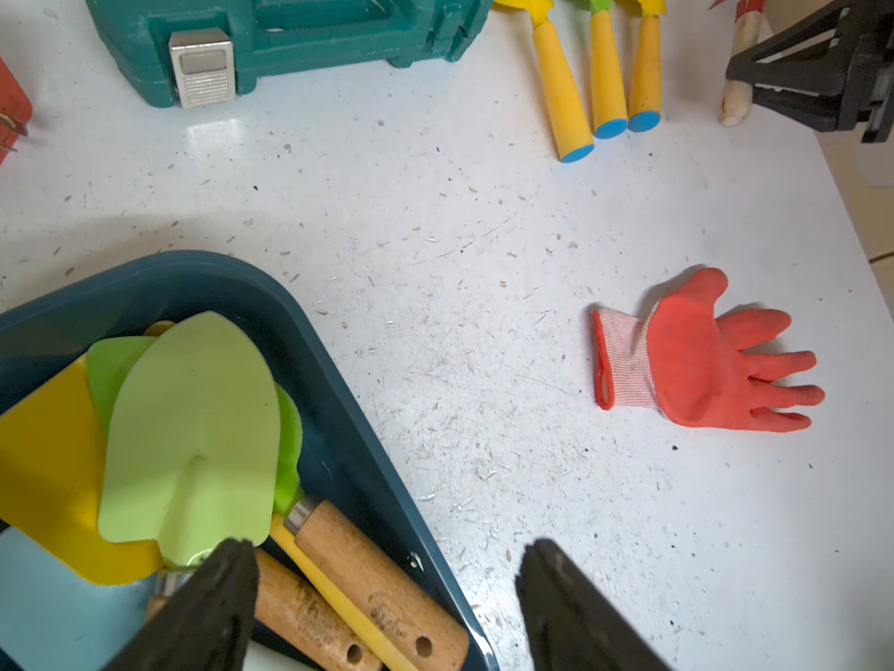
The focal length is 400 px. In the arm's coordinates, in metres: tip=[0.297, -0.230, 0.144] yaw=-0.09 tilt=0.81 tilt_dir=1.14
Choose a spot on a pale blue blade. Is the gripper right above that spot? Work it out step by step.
Pale blue blade: pixel (46, 608)
Where the gripper would land: (321, 512)
Gap right in the image ~ -0.106 m
Gap up in the image ~ -0.034 m
Image right, in the arm's axes = (cos(yaw), sin(yaw)) = (cos(-0.09), sin(-0.09)) = (0.996, -0.090)
Image up, in the arm's axes = (-sin(yaw), cos(yaw)) = (0.090, 0.996)
Move = gap right * image right + gap up * image up = -0.106 * (0.996, -0.090) + (-0.034) * (0.090, 0.996) = (-0.109, -0.024) m
New position = tip + move = (0.297, -0.230) + (-0.109, -0.024) = (0.188, -0.254) m
Length of the move = sqrt((-0.109)**2 + (-0.024)**2) = 0.112 m
Lined up (within 0.02 m)? 0.112 >= 0.02, so no
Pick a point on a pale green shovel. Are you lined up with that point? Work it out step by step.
Pale green shovel: pixel (196, 434)
Where the gripper would land: (321, 512)
Gap right in the image ~ -0.056 m
Gap up in the image ~ 0.031 m
Image right, in the arm's axes = (cos(yaw), sin(yaw)) = (cos(-0.09), sin(-0.09)) = (0.996, -0.090)
Image up, in the arm's axes = (-sin(yaw), cos(yaw)) = (0.090, 0.996)
Move = gap right * image right + gap up * image up = -0.056 * (0.996, -0.090) + 0.031 * (0.090, 0.996) = (-0.053, 0.036) m
New position = tip + move = (0.297, -0.230) + (-0.053, 0.036) = (0.244, -0.194) m
Length of the move = sqrt((-0.053)**2 + 0.036**2) = 0.064 m
Lined up (within 0.02 m)? 0.064 >= 0.02, so no
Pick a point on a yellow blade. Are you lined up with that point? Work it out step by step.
Yellow blade: pixel (28, 472)
Where the gripper would land: (321, 512)
Gap right in the image ~ -0.113 m
Gap up in the image ~ 0.017 m
Image right, in the arm's axes = (cos(yaw), sin(yaw)) = (cos(-0.09), sin(-0.09)) = (0.996, -0.090)
Image up, in the arm's axes = (-sin(yaw), cos(yaw)) = (0.090, 0.996)
Move = gap right * image right + gap up * image up = -0.113 * (0.996, -0.090) + 0.017 * (0.090, 0.996) = (-0.111, 0.027) m
New position = tip + move = (0.297, -0.230) + (-0.111, 0.027) = (0.186, -0.203) m
Length of the move = sqrt((-0.111)**2 + 0.027**2) = 0.114 m
Lined up (within 0.02 m)? 0.114 >= 0.02, so no
